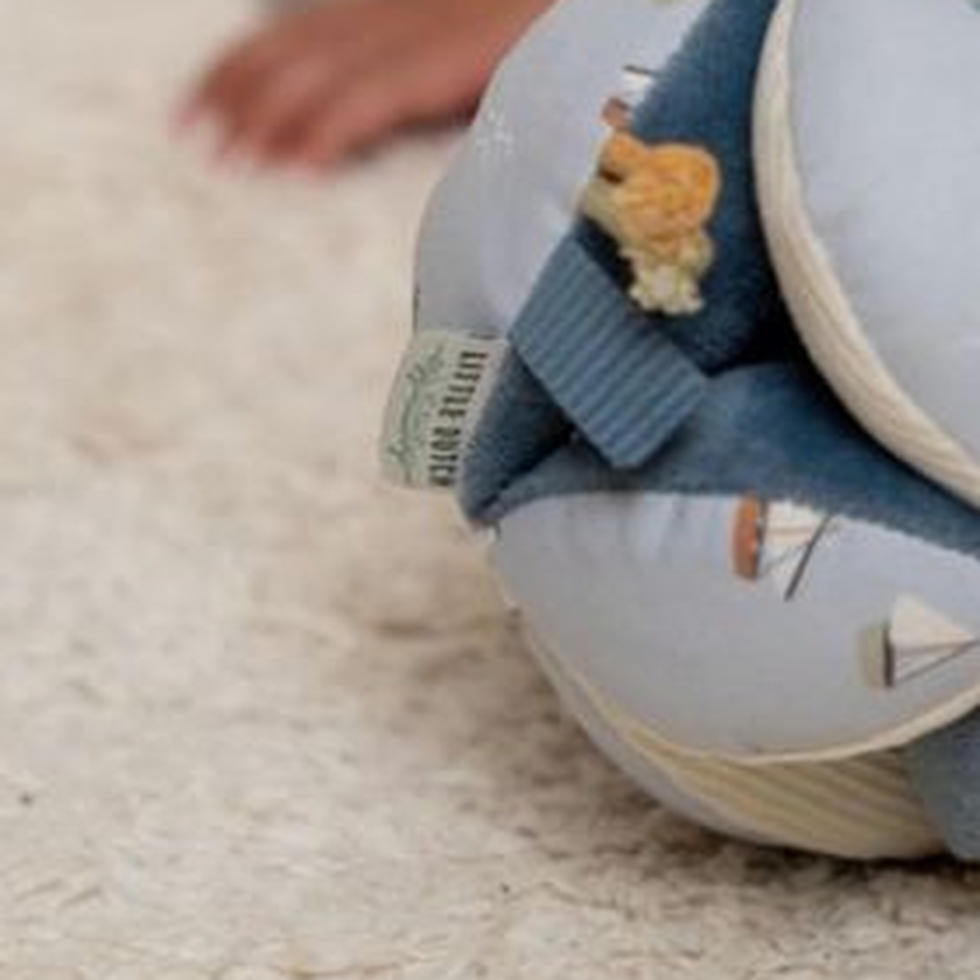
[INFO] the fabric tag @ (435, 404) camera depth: 65.3 cm
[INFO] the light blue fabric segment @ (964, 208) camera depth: 61.7 cm
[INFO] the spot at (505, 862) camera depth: 69.2 cm
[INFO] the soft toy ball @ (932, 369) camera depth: 61.5 cm
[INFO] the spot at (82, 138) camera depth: 93.0 cm
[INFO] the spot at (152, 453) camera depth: 80.7 cm
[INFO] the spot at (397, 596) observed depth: 76.1 cm
